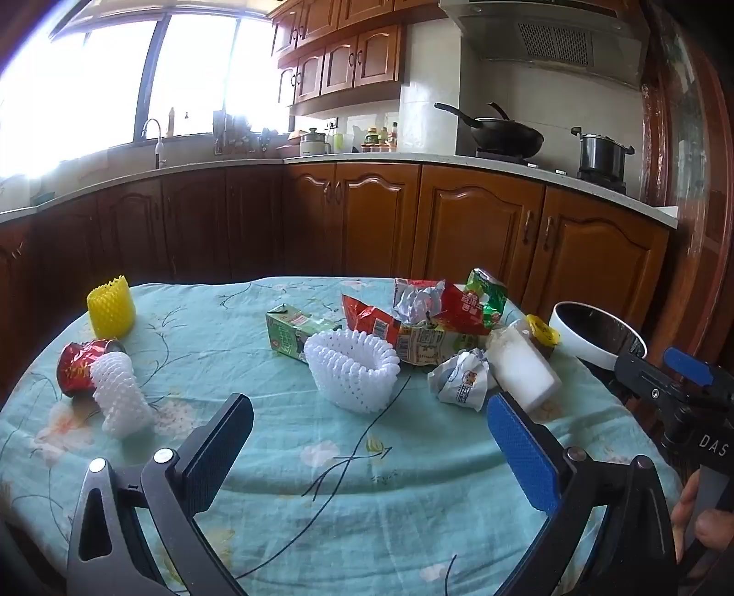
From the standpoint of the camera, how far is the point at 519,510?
0.174 m

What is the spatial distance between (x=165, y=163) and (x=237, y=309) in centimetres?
156.0

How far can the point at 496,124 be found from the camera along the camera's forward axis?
822 mm

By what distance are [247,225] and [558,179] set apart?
4.893 ft

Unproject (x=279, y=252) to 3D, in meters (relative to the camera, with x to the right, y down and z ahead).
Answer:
(-0.562, -0.388, 1.654)

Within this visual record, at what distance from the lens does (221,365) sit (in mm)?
325

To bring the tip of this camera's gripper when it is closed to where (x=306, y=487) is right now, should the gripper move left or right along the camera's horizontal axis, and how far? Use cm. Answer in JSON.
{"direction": "left", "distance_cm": 5.2}

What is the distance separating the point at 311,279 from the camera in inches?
22.40

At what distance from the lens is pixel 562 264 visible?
75.6 cm

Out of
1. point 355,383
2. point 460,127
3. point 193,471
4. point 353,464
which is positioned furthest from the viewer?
point 460,127

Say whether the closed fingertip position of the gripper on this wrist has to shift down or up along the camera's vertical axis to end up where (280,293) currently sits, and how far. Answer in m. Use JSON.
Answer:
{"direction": "up", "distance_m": 0.075}

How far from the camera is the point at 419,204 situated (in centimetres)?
102.1

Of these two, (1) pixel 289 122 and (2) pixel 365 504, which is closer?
(2) pixel 365 504

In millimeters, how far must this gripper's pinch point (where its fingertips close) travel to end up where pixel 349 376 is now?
130

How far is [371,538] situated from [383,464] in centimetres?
7.2

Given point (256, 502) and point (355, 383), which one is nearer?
point (256, 502)

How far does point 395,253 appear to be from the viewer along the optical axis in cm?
117.9

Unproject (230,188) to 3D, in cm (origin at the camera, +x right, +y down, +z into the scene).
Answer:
(-74.7, -68.0, 126.9)

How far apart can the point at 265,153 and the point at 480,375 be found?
1996 millimetres

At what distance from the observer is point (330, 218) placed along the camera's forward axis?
4.425 feet

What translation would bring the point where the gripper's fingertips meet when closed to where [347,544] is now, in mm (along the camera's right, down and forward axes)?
(-16, 133, 25)

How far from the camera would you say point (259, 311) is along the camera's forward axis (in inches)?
17.69

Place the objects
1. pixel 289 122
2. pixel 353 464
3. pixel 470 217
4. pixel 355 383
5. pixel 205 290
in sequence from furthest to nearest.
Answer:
pixel 289 122
pixel 470 217
pixel 205 290
pixel 355 383
pixel 353 464

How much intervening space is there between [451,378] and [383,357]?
3.08 inches

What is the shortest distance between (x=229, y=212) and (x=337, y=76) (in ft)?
3.513

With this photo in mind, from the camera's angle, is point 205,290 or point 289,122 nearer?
point 205,290

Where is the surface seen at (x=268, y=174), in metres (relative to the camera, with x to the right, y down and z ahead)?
(-0.584, -0.803, 1.392)
